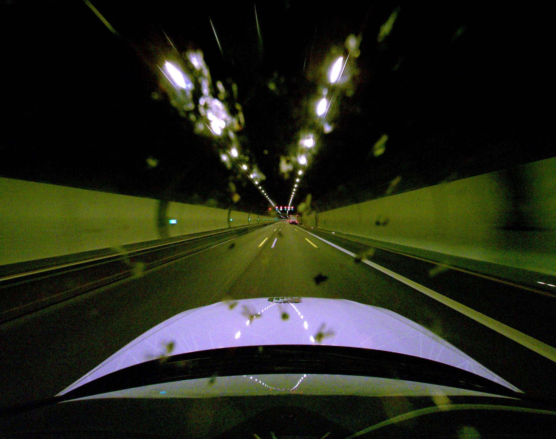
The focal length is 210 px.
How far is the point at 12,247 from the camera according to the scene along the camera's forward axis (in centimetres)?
736

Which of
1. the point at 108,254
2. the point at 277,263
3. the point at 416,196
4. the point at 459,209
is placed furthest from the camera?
the point at 416,196

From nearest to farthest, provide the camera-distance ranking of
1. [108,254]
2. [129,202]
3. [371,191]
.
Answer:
1. [108,254]
2. [129,202]
3. [371,191]

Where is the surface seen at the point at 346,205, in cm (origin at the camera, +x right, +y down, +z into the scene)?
(709, -139, 2276)

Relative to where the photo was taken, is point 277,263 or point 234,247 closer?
point 277,263

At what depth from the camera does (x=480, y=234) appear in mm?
7416

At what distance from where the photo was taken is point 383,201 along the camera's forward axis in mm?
14524

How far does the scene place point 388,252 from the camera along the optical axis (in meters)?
9.56

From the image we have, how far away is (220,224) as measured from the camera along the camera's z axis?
1238 inches

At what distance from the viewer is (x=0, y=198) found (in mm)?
7140

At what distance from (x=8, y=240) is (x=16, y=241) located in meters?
0.24

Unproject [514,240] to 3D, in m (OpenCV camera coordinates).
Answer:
(7.05, 0.66, 6.30)

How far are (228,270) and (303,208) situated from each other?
5719 centimetres

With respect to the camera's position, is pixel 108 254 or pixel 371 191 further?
pixel 371 191

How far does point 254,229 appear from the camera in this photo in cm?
3004

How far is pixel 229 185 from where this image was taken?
27446 mm

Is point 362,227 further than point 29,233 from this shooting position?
Yes

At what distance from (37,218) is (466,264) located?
1562 cm

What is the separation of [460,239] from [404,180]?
13.9 feet

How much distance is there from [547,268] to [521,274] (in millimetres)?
863

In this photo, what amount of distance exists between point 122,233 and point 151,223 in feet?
9.13

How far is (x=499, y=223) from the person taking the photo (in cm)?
684

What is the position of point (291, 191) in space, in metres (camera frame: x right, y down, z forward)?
(2.11, -5.80, 45.52)
